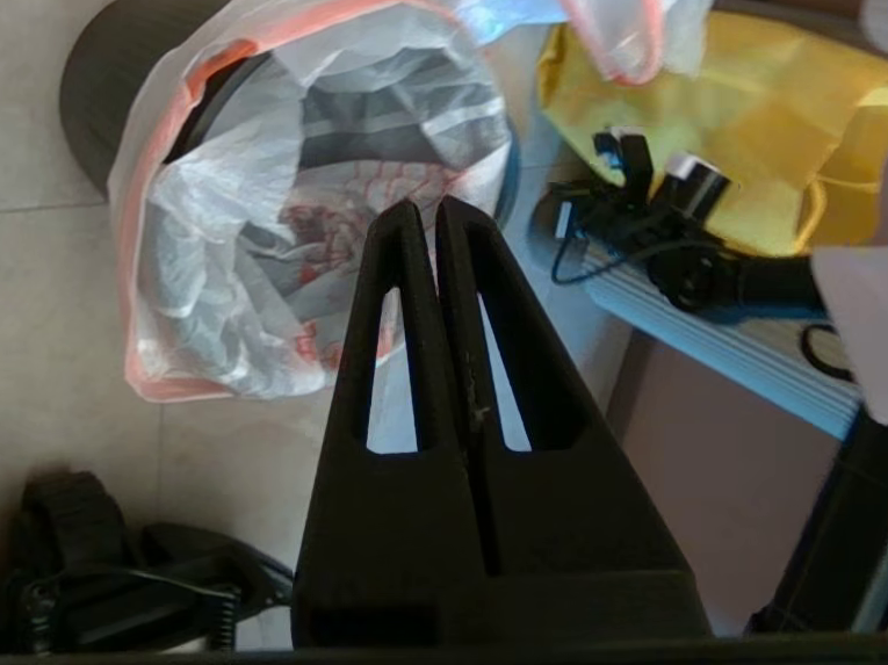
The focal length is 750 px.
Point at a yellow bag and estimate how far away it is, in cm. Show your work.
Location: (787, 111)
Endpoints: (537, 83), (884, 165)
Size in the image = √((884 − 537)² + (165 − 83)²) = 357 px
Actual size ≈ 36.3 cm
Distance = focal length × actual size ÷ size in the image = 750 × 36.3 ÷ 357 = 76.3 cm
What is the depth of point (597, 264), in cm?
94.0
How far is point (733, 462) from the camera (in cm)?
119.8
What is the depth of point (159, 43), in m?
0.467
